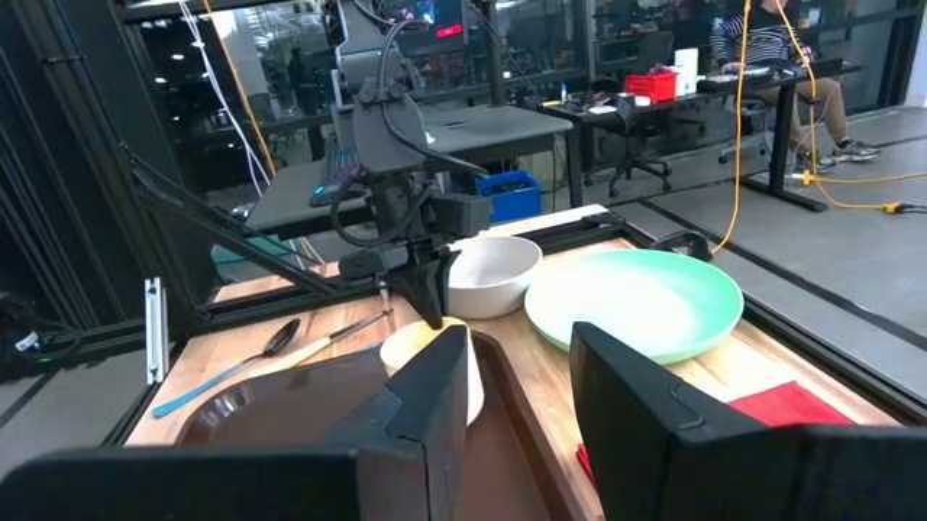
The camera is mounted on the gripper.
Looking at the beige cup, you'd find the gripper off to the right in this shot.
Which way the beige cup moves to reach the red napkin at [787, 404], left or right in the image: right.
